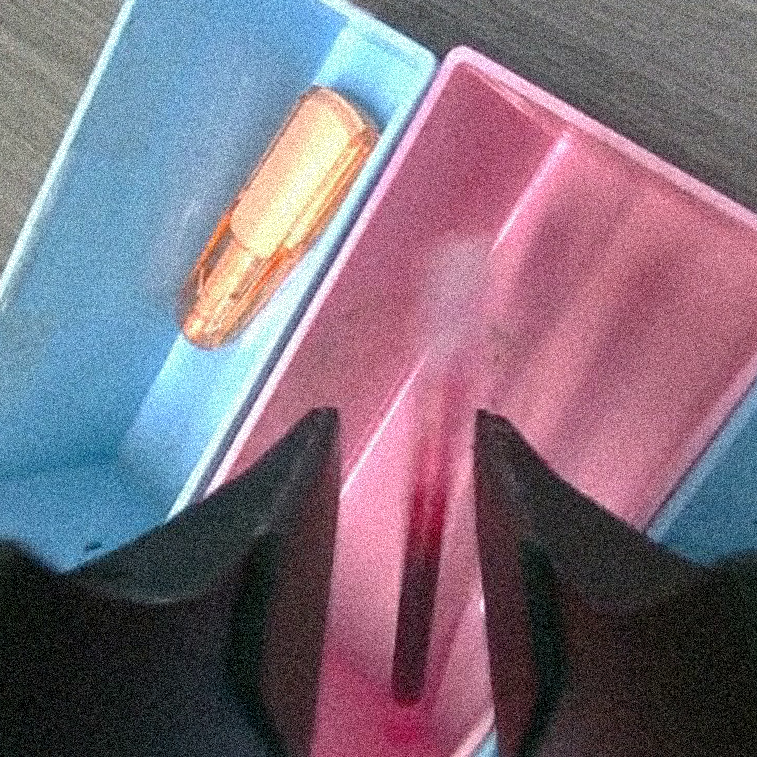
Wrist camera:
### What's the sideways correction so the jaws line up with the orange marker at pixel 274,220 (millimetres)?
37 to the left

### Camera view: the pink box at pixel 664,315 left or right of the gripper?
right

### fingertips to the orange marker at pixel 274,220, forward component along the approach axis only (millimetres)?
85

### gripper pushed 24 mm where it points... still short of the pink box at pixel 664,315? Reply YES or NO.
YES.

